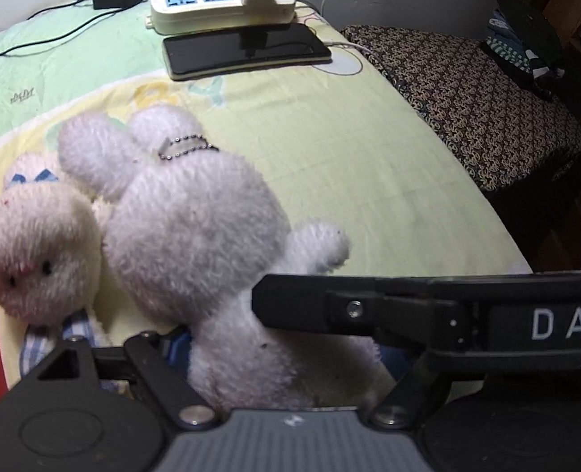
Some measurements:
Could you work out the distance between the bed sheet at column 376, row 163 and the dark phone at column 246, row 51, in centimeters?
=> 17 cm
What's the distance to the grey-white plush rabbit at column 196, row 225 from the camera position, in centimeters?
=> 11 cm
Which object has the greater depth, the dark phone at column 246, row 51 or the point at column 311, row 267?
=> the dark phone at column 246, row 51
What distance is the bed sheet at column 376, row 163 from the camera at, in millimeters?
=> 257 mm
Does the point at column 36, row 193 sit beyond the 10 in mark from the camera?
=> no
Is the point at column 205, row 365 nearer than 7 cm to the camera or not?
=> no
